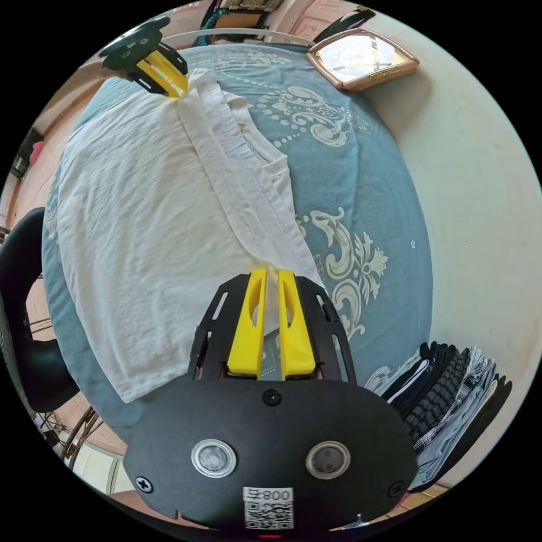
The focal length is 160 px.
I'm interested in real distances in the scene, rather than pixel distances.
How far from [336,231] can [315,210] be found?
2.79 inches

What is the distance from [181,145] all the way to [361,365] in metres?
0.738

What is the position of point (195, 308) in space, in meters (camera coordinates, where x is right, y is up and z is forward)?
(-0.137, -0.056, 0.257)

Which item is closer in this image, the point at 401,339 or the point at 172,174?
the point at 172,174

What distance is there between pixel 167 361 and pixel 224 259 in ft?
0.771

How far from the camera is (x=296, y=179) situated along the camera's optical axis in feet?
1.055

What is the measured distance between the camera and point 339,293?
355 mm

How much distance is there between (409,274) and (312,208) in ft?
1.348

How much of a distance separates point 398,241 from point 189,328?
1.979ft

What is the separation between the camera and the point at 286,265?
11.77 inches

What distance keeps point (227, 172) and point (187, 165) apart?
0.286 ft

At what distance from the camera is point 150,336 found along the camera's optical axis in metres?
0.232

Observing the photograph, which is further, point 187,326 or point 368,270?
point 368,270

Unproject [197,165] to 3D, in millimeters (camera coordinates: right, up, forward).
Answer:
(-156, 229, 258)

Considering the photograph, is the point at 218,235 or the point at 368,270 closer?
the point at 218,235

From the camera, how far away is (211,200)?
0.877 feet

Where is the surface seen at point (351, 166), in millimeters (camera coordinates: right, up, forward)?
(224, 313, 356)

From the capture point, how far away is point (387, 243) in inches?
15.36

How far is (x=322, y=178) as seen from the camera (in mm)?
337

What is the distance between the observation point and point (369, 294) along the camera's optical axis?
0.378m

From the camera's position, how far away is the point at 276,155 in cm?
29.8
